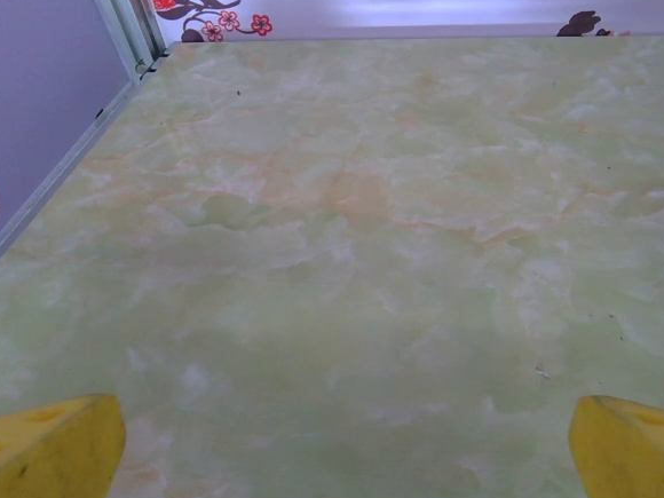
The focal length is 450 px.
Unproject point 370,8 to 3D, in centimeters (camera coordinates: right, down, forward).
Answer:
(3.4, -21.4, 39.7)

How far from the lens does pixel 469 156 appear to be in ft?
0.863

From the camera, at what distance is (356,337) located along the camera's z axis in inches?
7.48

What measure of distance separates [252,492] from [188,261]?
11.6 cm

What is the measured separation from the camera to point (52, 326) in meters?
0.208

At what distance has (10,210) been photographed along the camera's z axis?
1.080 ft

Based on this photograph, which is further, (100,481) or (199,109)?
(199,109)

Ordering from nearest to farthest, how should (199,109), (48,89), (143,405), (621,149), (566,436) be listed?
1. (566,436)
2. (143,405)
3. (621,149)
4. (199,109)
5. (48,89)

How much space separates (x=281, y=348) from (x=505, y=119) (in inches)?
8.06

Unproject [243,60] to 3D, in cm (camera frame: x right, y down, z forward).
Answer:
(-7.3, -15.6, 37.2)

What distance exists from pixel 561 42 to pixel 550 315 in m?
0.261

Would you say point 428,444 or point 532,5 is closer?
point 428,444

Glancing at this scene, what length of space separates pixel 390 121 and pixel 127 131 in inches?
7.21

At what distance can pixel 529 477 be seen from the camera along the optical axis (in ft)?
0.486

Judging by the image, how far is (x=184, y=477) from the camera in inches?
6.26

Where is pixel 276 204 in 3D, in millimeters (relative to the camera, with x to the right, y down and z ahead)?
(-31, -25, 250)

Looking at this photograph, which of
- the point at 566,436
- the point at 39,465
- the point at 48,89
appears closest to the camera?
the point at 39,465

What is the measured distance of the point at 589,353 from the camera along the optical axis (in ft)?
0.574

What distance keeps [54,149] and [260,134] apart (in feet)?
0.620

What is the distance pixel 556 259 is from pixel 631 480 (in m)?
0.148

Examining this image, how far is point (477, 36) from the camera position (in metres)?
0.387

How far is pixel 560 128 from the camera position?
27.3 centimetres

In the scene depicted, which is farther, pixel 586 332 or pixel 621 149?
pixel 621 149
